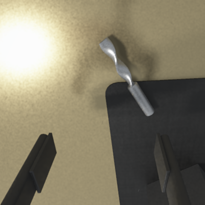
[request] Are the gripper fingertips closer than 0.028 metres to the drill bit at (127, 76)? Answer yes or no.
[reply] no
